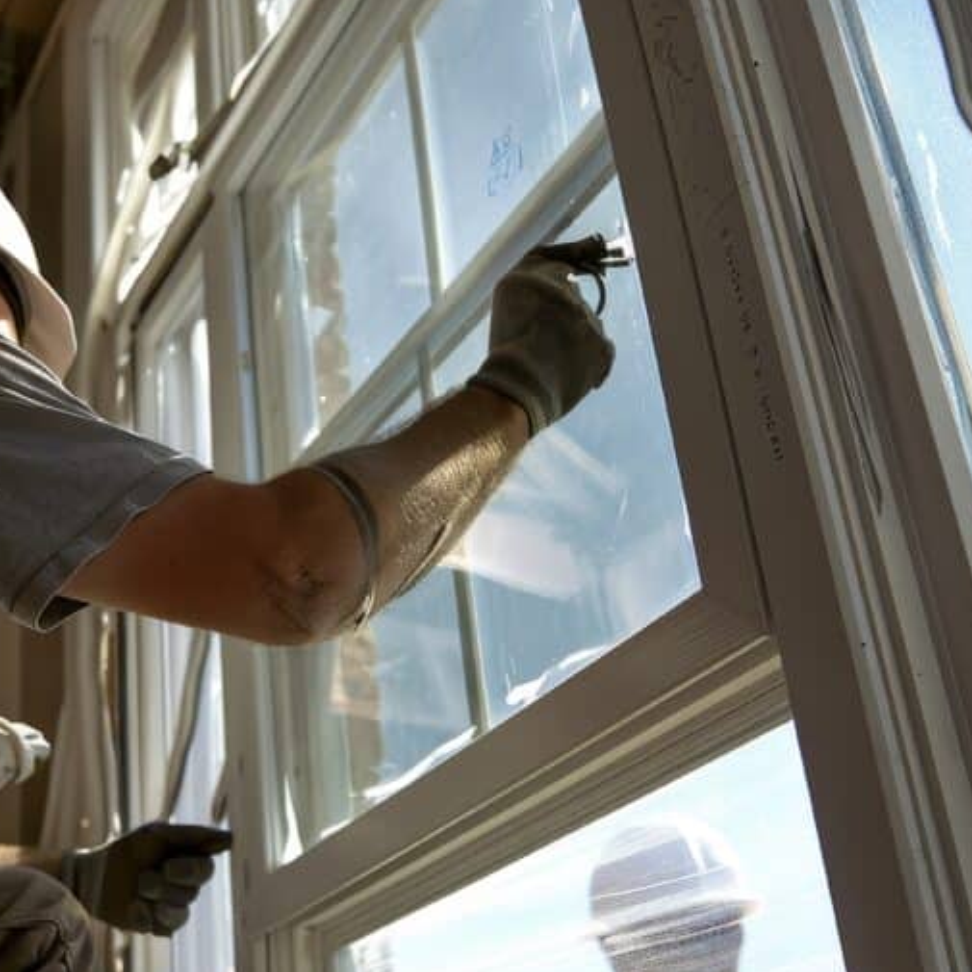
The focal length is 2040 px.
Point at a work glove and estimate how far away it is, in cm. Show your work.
Pixel: (545, 337)
Endpoints: (537, 434), (555, 245)
Size in the image = sqrt((555 - 537)^2 + (434 - 245)^2) = 190 px
Actual size: about 18.0 cm
Depth = focal length * actual size / size in the image = 2040 * 18.0 / 190 = 193.3 cm
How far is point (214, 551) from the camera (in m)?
1.85
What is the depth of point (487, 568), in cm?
218.1
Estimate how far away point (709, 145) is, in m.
1.74
